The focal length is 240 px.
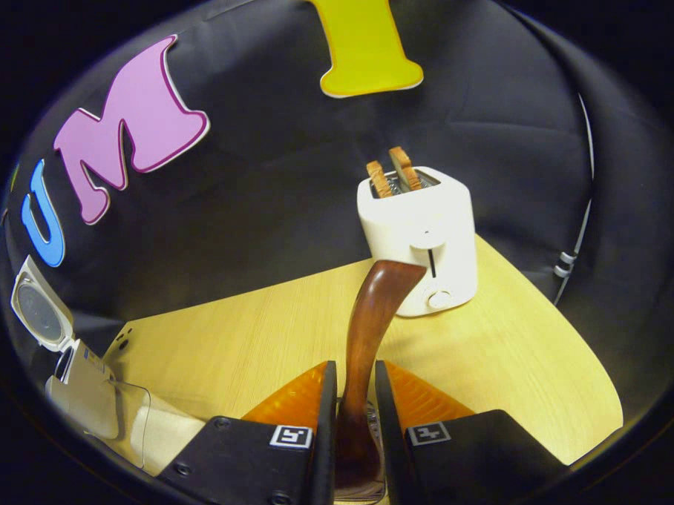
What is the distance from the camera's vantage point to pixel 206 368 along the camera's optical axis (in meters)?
0.301

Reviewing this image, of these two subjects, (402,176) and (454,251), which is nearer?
(454,251)

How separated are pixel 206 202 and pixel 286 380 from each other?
1.047 ft

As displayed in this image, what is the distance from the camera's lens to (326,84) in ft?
0.805

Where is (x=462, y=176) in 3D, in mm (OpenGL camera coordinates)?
(210, 148, -343)

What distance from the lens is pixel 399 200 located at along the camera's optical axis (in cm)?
21.8

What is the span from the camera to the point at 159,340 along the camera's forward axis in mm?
415

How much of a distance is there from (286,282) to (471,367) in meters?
0.377

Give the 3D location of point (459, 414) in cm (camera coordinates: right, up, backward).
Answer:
(4.9, -7.3, -6.4)

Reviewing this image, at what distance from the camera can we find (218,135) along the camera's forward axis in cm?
26.1

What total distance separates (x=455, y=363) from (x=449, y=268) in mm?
114

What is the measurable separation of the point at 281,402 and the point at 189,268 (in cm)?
43.1

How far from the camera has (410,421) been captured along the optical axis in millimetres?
65

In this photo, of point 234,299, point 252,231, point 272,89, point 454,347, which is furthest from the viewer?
point 234,299

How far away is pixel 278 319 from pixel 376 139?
1.187 ft

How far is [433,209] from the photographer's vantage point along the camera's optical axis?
0.201 meters

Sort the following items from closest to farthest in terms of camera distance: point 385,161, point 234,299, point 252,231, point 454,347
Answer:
1. point 454,347
2. point 385,161
3. point 252,231
4. point 234,299

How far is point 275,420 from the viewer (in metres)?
0.070

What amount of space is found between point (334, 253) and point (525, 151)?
413 millimetres

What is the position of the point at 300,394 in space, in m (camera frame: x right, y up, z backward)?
(-0.019, -0.078, -0.096)

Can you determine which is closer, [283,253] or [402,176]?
[402,176]

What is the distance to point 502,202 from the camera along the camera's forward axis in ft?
1.118

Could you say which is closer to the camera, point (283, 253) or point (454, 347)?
point (454, 347)
